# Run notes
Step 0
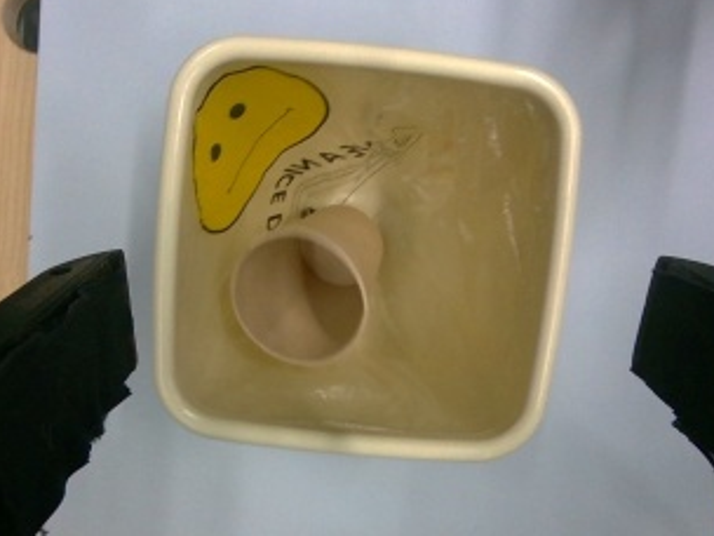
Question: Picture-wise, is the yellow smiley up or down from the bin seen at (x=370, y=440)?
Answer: up

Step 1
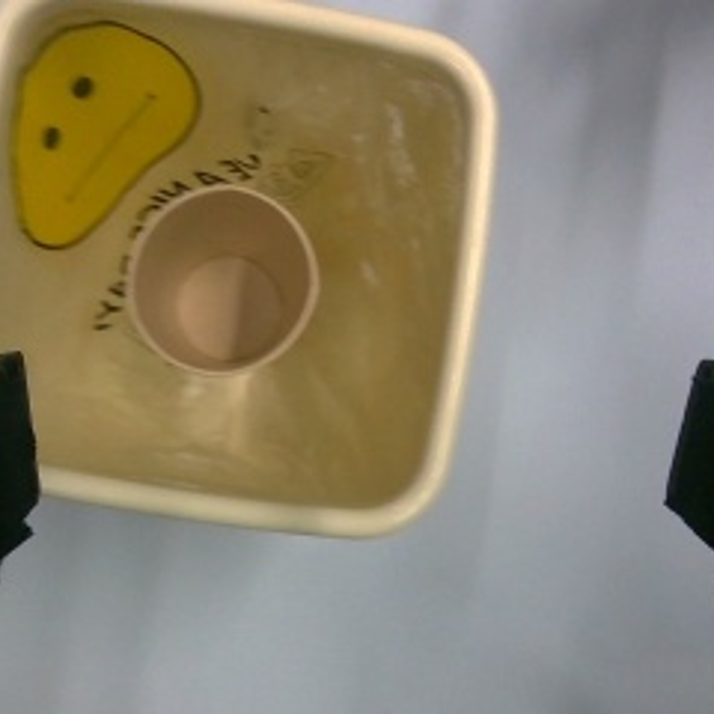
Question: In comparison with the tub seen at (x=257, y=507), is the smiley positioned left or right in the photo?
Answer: left

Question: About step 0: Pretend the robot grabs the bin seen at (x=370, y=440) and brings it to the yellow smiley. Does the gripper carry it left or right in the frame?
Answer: left

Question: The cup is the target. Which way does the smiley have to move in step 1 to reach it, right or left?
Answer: right

